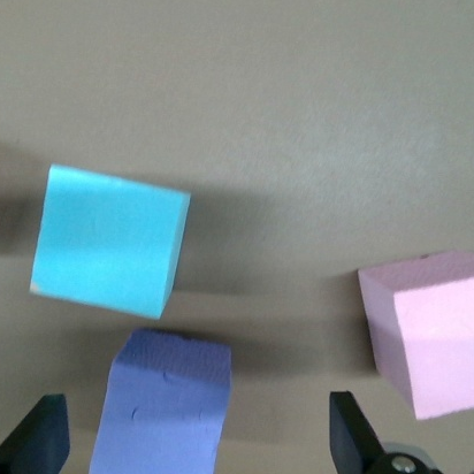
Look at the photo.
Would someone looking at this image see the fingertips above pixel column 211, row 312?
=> No.
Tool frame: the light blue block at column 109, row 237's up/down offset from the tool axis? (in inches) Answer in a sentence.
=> Moving 2.2 in up aligns it.
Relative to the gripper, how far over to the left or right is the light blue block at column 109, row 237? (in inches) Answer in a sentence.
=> That's 1.7 in left.
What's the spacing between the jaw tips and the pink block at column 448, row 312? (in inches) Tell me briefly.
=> Approximately 4.7 in.
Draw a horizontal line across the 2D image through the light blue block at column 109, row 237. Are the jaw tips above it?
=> No.
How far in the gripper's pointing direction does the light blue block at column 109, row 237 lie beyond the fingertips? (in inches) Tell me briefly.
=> Still 1.7 in.
